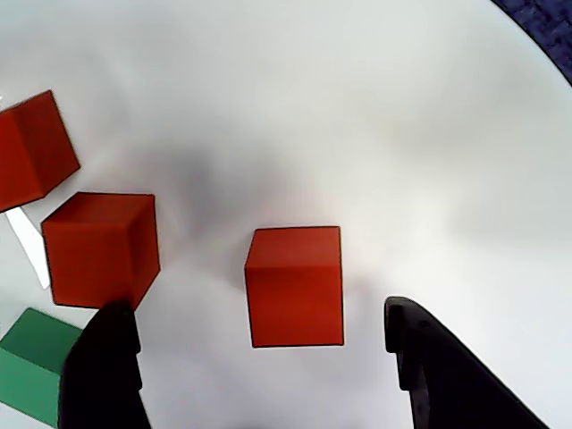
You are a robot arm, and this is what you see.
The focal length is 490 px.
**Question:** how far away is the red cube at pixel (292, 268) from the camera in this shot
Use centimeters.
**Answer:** It's roughly 10.0 cm from the lens.

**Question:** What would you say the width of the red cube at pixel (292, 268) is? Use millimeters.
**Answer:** I'd put it at 20 mm.

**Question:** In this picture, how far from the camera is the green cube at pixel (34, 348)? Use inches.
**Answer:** Its depth is about 4.2 in.

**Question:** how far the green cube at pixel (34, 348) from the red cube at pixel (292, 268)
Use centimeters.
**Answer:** That's roughly 7.8 cm.

